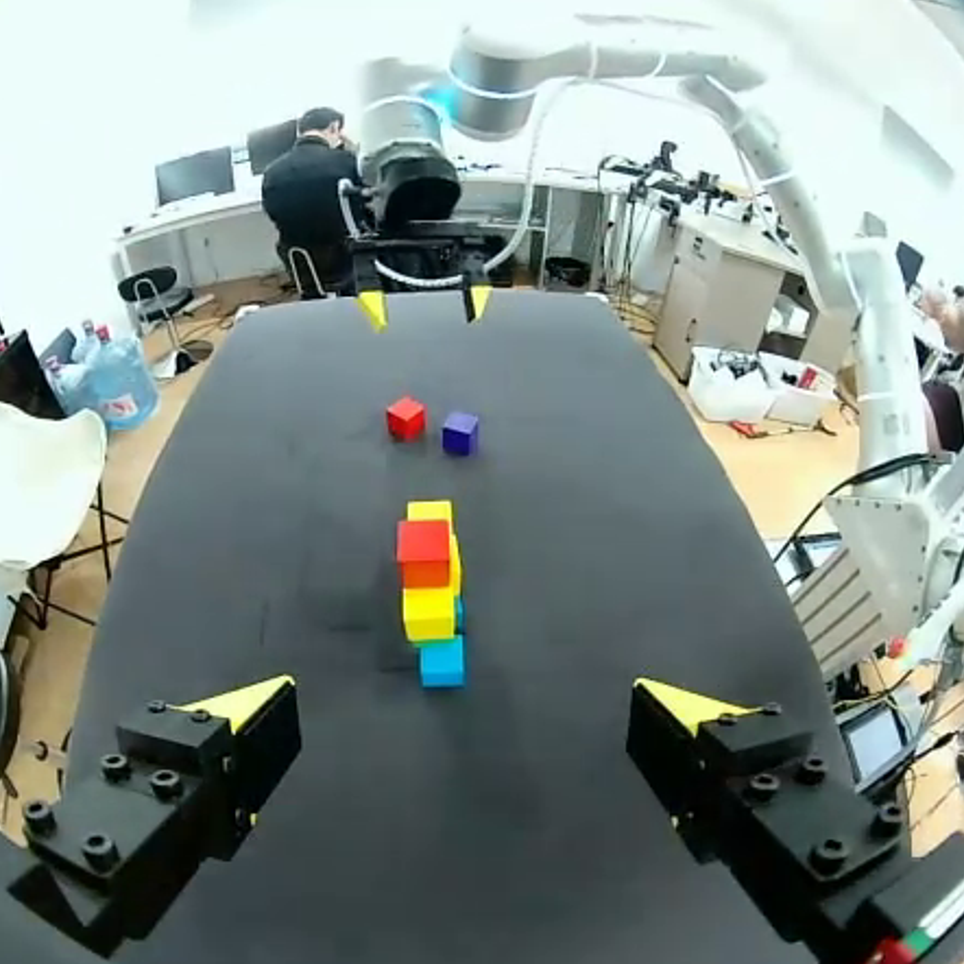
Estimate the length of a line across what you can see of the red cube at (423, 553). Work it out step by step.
True size ≈ 3.9 cm
Opposite edges: (423, 522), (423, 587)
Apparent size = 587 − 522 = 65 px
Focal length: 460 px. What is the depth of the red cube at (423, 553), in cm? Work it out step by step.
Distance = focal length × true size ÷ apparent size = 460 × 3.9 ÷ 65 = 27.6 cm
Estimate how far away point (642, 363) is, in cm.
63.6
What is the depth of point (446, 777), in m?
0.284
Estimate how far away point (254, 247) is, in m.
2.643
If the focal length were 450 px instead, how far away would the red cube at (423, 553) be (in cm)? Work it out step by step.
Distance = focal length × true size ÷ apparent size = 450 × 3.9 ÷ 65 = 27.0 cm
